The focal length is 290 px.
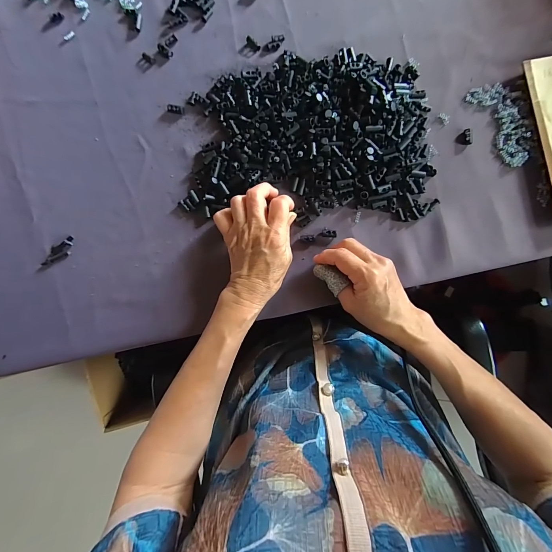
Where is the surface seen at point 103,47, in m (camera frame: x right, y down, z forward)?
(-0.216, -0.289, 0.356)

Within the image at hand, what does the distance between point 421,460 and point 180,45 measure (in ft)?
1.630

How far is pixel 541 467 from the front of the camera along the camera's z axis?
10.87 inches

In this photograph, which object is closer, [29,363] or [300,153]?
[300,153]

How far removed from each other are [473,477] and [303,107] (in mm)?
372

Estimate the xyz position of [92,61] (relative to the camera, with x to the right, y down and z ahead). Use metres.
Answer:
(-0.230, -0.272, 0.358)

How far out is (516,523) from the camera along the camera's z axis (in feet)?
0.563

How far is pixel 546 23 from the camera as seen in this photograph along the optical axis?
315 mm

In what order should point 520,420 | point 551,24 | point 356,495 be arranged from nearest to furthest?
point 356,495, point 520,420, point 551,24

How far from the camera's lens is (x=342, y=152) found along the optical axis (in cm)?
32.6

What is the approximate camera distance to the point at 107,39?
355 mm

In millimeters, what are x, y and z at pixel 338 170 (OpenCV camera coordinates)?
(76, -128, 331)

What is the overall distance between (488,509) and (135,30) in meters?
0.570

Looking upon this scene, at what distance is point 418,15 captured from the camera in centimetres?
32.3

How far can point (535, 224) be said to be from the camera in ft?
1.091

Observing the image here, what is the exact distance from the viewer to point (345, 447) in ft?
0.769

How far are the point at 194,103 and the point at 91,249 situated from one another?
225mm

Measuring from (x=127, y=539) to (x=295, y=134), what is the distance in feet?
1.296

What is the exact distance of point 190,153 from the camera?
358 millimetres

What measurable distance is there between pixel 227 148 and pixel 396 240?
238 mm

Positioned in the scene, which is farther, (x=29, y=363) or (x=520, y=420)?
(x=29, y=363)

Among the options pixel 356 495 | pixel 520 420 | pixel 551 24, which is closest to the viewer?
pixel 356 495

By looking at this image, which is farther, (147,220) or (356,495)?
(147,220)
